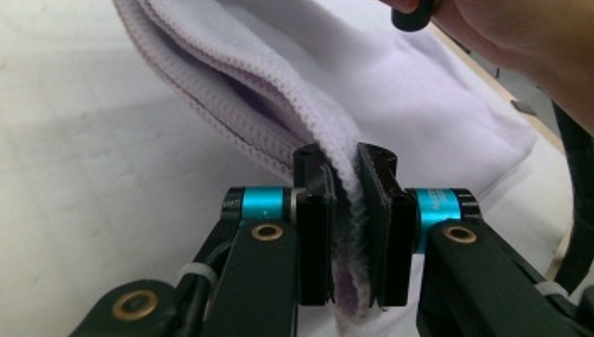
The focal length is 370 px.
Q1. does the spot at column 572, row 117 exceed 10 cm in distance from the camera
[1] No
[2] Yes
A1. [2] Yes

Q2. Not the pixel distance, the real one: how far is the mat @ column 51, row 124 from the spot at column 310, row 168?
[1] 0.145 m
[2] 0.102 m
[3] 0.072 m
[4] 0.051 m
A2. [1] 0.145 m

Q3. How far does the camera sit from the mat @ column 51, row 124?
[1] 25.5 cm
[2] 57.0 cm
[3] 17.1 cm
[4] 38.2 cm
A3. [3] 17.1 cm

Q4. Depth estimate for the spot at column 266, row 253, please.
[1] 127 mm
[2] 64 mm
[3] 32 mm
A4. [2] 64 mm

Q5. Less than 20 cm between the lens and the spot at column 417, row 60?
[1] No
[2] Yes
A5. [1] No

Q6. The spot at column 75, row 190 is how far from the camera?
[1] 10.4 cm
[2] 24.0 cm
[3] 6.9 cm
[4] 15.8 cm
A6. [4] 15.8 cm

